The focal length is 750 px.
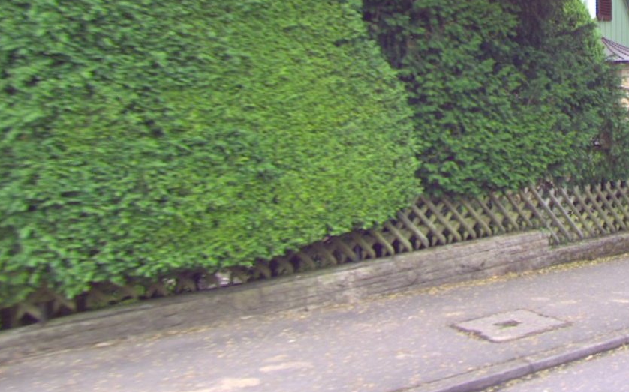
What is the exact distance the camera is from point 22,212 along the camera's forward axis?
16.1 ft

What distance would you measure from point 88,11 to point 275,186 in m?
1.69

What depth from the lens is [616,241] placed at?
8.14m

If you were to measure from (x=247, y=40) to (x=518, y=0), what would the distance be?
12.2ft

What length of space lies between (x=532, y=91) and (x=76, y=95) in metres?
4.33

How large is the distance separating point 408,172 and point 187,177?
235cm

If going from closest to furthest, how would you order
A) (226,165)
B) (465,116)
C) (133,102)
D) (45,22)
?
(45,22)
(133,102)
(226,165)
(465,116)

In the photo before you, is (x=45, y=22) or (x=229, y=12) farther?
(x=229, y=12)

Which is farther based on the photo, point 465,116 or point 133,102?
point 465,116

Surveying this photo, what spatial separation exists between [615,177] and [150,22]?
6081 mm

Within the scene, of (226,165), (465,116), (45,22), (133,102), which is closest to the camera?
(45,22)

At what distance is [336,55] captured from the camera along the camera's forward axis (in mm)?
5863

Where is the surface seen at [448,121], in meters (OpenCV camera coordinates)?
(1.23, -0.66, 6.75)

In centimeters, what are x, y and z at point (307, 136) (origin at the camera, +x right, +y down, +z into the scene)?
(-4, -44, 581)

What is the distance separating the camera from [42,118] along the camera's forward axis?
4864 mm

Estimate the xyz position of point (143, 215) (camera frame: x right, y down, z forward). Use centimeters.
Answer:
(-109, 11, 518)

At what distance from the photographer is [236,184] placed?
5.48 m

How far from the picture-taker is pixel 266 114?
220 inches

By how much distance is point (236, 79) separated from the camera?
17.9ft

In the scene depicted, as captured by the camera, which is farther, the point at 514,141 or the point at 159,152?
the point at 514,141

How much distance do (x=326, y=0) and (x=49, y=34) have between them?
6.44 feet

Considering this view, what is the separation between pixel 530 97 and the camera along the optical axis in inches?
292

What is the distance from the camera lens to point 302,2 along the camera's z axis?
5.61m
